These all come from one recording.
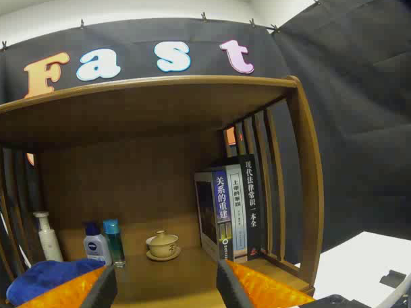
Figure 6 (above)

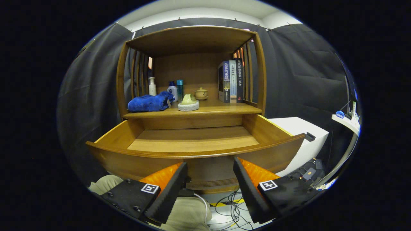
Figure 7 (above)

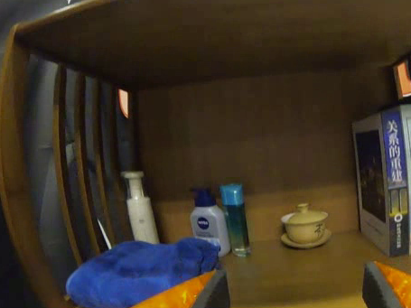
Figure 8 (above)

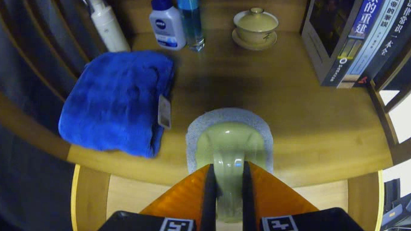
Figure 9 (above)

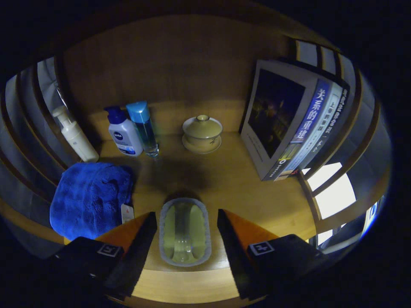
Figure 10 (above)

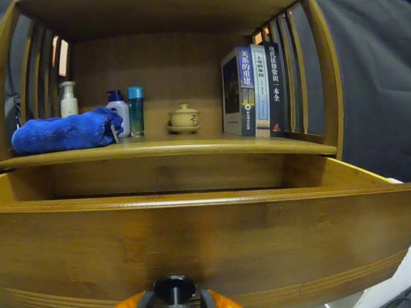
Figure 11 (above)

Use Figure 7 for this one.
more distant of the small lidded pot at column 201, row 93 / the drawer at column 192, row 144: The small lidded pot
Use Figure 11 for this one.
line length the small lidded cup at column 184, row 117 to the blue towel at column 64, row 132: 31.6 cm
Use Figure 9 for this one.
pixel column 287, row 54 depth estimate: 34.8 cm
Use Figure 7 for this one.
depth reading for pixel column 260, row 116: 33.8 cm
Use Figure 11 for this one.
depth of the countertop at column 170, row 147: 30.8 cm
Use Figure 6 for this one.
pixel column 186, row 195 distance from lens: 61.4 cm
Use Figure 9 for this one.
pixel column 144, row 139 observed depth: 23.6 cm
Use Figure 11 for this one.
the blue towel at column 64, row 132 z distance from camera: 31.0 cm
